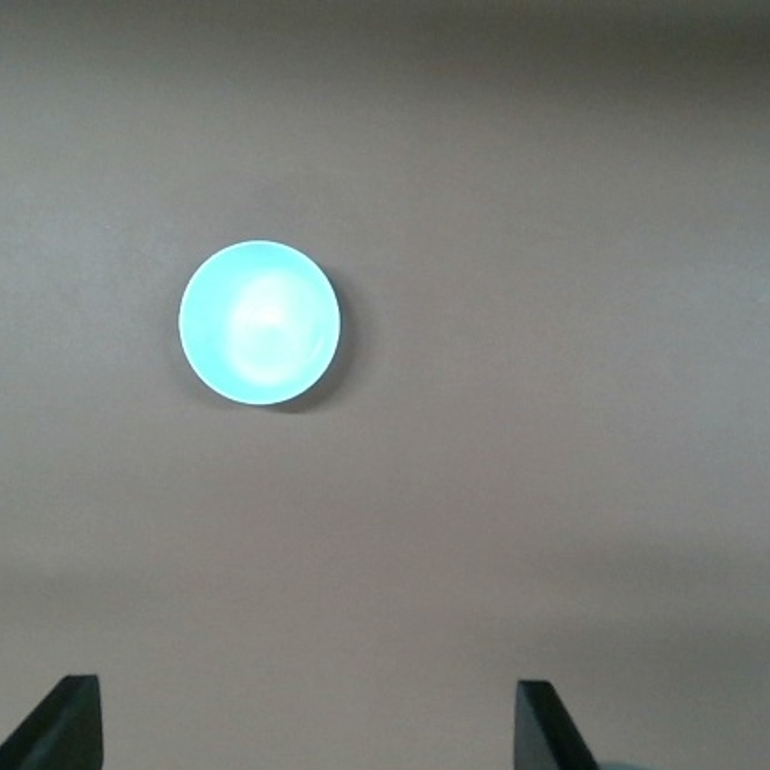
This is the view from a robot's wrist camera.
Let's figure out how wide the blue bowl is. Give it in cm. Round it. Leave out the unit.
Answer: 12
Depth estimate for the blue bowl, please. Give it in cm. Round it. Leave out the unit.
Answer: 56
